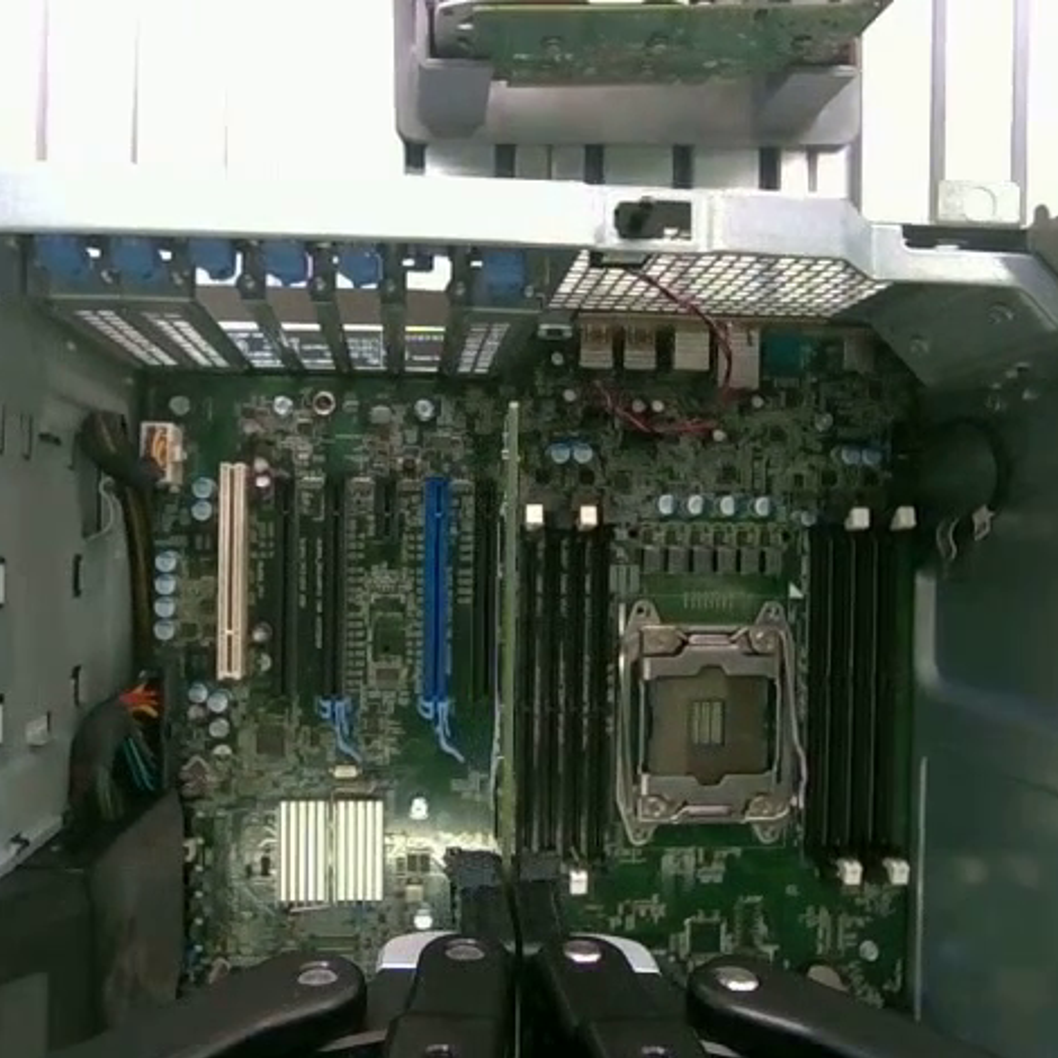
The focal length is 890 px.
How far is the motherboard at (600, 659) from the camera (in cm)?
37.4
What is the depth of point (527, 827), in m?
0.37
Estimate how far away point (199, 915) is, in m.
0.36
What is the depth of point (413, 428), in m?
0.37
